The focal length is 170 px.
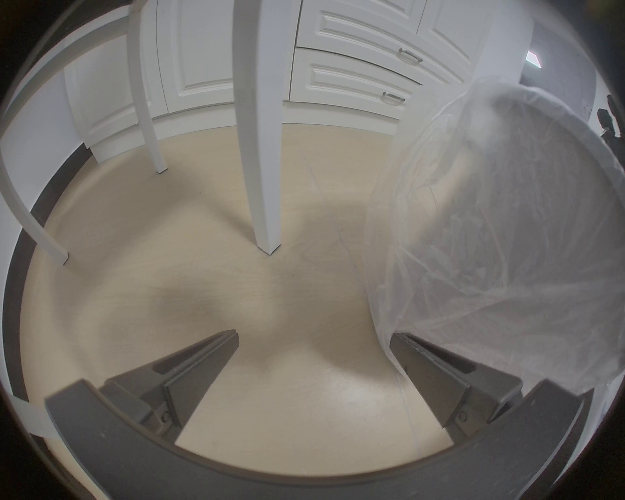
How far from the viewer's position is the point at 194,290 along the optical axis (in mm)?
187

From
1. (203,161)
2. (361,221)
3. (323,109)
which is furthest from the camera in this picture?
(323,109)

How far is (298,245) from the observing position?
247 millimetres

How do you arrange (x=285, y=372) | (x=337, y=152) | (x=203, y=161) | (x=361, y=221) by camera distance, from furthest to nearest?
(x=337, y=152) > (x=203, y=161) > (x=361, y=221) > (x=285, y=372)

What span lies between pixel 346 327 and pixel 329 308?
1.27 inches

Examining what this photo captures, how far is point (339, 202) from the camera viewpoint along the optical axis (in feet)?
1.028

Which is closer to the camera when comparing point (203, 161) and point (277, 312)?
point (277, 312)

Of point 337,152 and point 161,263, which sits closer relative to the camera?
point 161,263

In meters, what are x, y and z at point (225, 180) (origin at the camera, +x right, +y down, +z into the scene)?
(-0.175, -0.143, 0.306)

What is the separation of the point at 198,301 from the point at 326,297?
164mm

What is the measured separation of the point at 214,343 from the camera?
73 mm

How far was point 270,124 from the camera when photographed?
0.098 m

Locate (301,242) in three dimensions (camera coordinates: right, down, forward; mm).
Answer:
(-15, -14, 251)

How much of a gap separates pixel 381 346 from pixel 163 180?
1.715 feet

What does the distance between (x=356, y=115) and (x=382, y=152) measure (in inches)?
8.53

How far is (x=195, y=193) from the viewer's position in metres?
0.276

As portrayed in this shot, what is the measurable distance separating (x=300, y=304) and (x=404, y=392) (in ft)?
0.584

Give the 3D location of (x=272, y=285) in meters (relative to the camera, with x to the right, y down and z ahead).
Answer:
(-0.050, 0.044, 0.210)

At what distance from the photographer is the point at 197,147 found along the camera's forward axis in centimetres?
37.6

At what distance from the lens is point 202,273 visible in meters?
0.201

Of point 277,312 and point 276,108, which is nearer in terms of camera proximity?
point 276,108

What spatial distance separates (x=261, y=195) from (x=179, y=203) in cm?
23.5

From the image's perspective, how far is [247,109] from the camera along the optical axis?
8.4 cm
